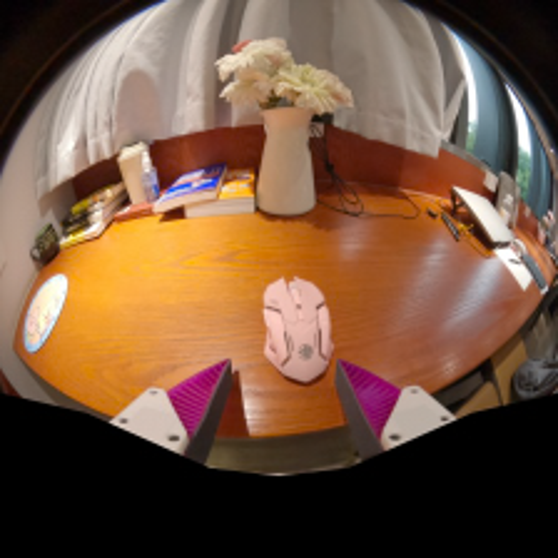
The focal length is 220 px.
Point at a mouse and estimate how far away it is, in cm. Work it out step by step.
Location: (297, 317)
Edge pixels: (267, 330), (330, 330)
Size in the image = 330 - 267 = 63 px
True size ≈ 5.8 cm
Distance from the camera = focal length · true size / size in the image = 220 · 5.8 / 63 = 20.3 cm
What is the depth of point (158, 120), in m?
0.36
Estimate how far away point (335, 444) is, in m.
0.75
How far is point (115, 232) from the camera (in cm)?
40.4
